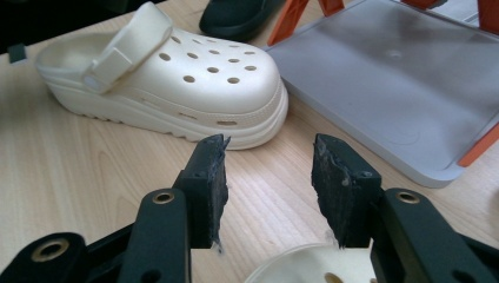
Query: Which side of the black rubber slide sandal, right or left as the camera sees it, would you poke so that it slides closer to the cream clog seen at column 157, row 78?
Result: right
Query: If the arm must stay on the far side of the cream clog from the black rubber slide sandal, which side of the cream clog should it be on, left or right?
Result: left
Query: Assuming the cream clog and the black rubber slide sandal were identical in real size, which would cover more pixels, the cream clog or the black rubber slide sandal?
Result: the cream clog
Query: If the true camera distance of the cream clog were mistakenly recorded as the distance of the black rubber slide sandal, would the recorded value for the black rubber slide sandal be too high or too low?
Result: too low
